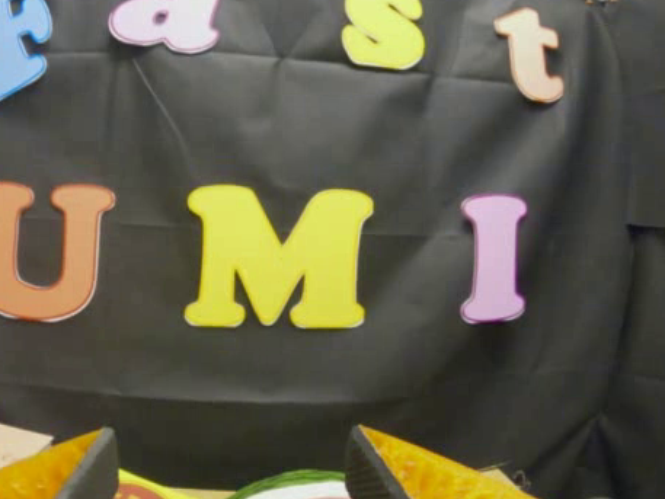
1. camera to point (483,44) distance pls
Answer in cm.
112.5 centimeters.
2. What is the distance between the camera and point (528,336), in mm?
1054 millimeters.
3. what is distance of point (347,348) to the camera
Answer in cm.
98.0 centimeters.
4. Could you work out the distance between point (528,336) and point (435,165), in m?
0.522 meters.
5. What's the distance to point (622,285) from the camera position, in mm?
1051 millimeters.
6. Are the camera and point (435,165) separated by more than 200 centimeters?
No.
